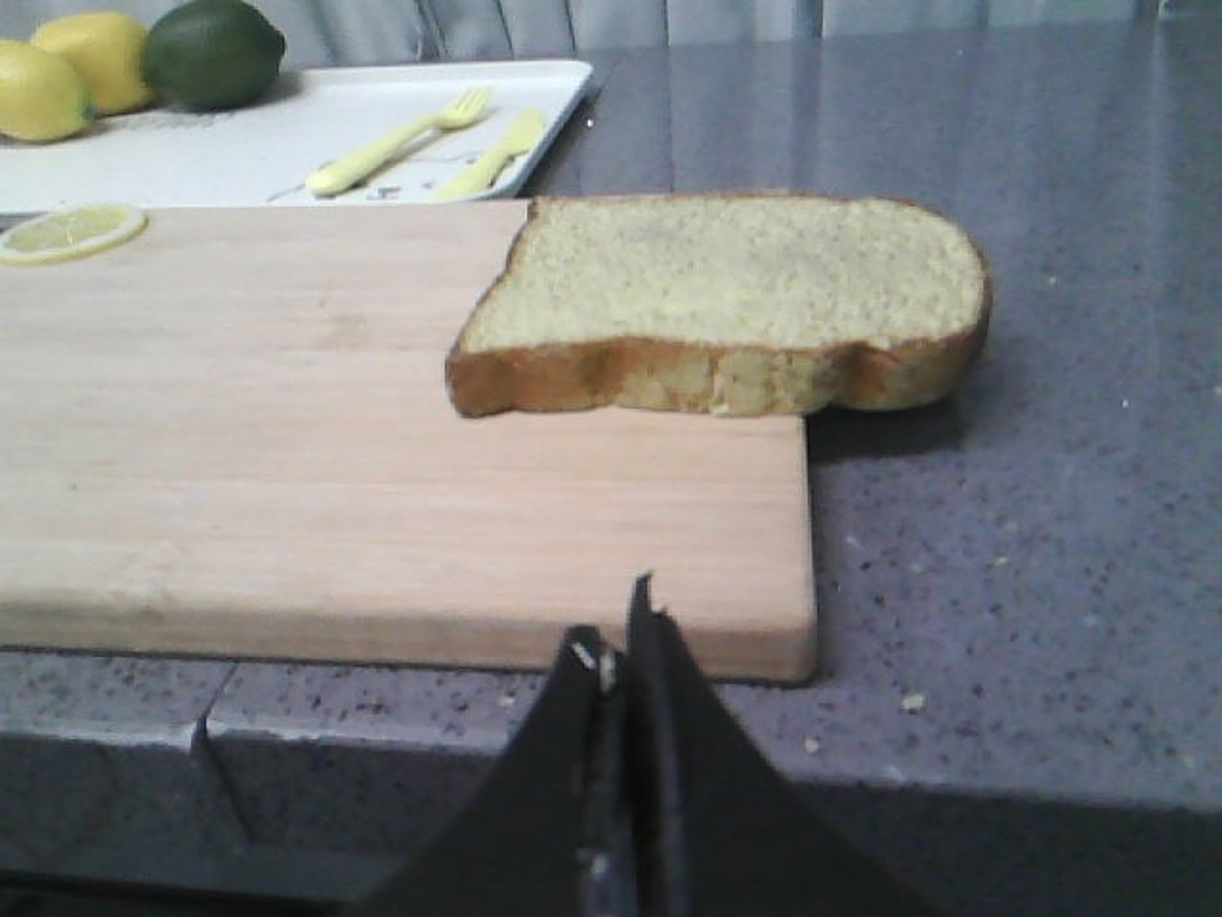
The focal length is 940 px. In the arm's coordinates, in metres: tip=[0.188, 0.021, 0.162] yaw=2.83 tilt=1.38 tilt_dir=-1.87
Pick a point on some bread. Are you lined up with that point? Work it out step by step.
Bread: at (728, 304)
Where the gripper would land, going straight down: below the image
Gap right in the image ~ 0.028 m
Gap up in the image ~ 0.156 m
Image right, in the arm's axes = (cos(yaw), sin(yaw)) = (cos(2.83), sin(2.83)) = (-0.952, 0.307)
Image up, in the arm's axes = (-sin(yaw), cos(yaw)) = (-0.307, -0.952)
Move = gap right * image right + gap up * image up = 0.028 * (-0.952, 0.307) + 0.156 * (-0.307, -0.952) = (-0.075, -0.140) m
New position = tip + move = (0.188, 0.021) + (-0.075, -0.140) = (0.113, -0.119) m
Length of the move = sqrt((-0.075)**2 + (-0.140)**2) = 0.159 m
Lined up (within 0.02 m)? 0.159 >= 0.02, so no
